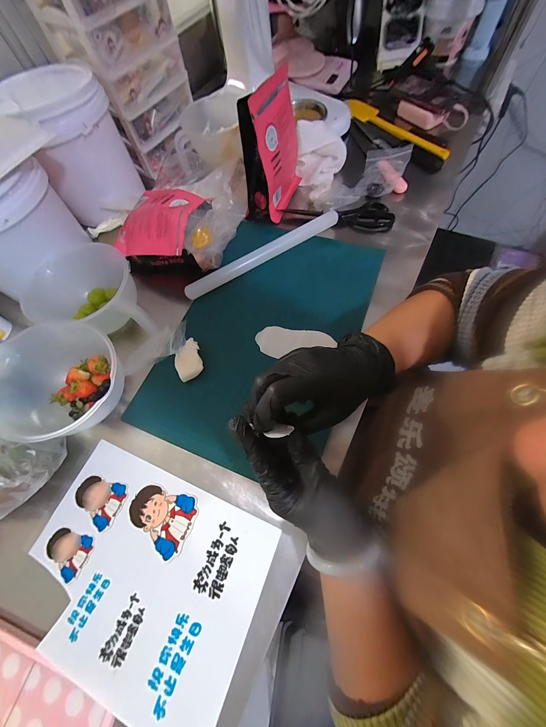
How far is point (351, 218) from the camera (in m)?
0.52
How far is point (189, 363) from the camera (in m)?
0.40
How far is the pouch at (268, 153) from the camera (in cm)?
48.2
